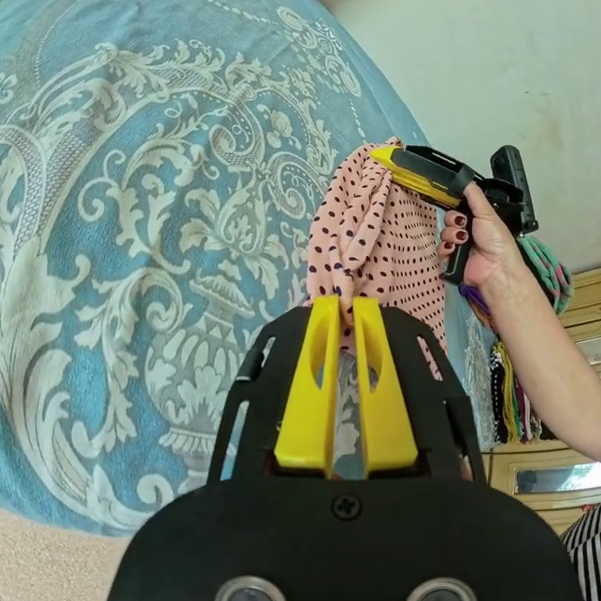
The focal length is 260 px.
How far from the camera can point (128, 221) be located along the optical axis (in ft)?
0.49

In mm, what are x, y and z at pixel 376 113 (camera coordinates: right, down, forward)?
(166, -461, 530)

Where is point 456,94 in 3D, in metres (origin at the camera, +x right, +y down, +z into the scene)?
(0.540, -0.784, 0.681)

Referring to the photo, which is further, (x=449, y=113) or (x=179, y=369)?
(x=449, y=113)

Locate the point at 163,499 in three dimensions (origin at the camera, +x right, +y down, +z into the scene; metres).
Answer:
(-0.087, 0.114, 0.118)

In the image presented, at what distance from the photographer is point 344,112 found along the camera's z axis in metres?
0.41

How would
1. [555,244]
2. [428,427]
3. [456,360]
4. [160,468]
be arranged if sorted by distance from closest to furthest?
[428,427]
[160,468]
[456,360]
[555,244]

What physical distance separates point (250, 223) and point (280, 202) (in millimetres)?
51

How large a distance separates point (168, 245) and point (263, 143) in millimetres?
164

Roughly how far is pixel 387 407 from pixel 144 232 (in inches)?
6.77

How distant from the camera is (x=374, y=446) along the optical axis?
0.202 feet

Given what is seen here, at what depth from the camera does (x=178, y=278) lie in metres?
0.17

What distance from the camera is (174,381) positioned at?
0.487 feet

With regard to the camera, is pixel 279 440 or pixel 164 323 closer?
pixel 279 440

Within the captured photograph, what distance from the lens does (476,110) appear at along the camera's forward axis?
70.7 centimetres

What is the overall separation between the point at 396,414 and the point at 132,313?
150 millimetres

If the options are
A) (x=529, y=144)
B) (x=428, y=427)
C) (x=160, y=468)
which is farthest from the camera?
(x=529, y=144)

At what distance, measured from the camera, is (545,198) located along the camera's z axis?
919 mm

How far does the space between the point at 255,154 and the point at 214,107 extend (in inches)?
2.59

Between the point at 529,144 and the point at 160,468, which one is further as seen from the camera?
the point at 529,144

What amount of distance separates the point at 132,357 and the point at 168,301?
42 mm

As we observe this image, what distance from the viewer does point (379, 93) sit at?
1.953 feet

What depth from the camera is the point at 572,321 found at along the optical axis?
1.20 metres
